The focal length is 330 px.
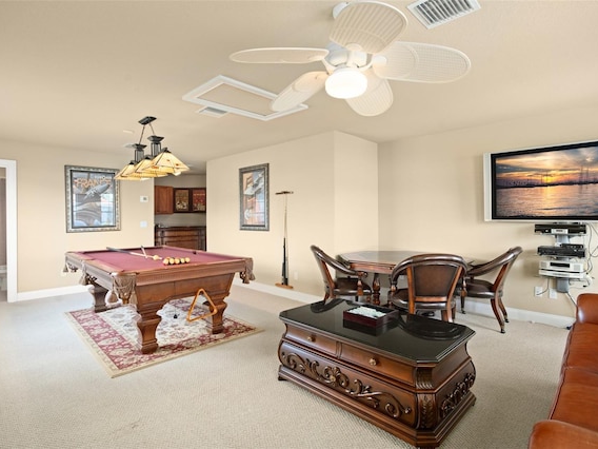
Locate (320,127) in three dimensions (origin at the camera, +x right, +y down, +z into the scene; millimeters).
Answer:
(292, -1303, 4462)

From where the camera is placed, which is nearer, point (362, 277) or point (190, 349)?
point (190, 349)

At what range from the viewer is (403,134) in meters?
4.82

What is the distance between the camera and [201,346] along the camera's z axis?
326cm

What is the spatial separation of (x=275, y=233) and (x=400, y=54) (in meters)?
4.16

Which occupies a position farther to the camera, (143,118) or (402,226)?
(402,226)

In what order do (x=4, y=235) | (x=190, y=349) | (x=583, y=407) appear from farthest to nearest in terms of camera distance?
(x=4, y=235) → (x=190, y=349) → (x=583, y=407)

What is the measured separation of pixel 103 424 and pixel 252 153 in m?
4.70

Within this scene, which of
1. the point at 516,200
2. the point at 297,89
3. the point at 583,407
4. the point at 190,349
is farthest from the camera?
the point at 516,200

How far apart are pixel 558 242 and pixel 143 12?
4.46m

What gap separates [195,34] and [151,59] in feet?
1.87

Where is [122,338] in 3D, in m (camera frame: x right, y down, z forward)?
(-1.80, 1.17, 3.47)

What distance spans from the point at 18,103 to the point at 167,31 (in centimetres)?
247

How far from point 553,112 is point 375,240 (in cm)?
280

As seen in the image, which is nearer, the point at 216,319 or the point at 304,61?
the point at 304,61

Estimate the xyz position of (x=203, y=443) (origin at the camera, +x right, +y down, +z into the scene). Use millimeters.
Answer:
(-528, 1213, 1873)

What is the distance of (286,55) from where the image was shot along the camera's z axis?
1.70 meters

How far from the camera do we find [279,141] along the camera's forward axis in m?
5.34

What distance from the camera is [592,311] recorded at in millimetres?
2363

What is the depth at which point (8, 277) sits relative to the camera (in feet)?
17.1

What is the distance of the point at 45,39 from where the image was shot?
90.0 inches

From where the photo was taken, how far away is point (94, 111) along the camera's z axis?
12.4ft

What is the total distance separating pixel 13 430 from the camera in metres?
2.02
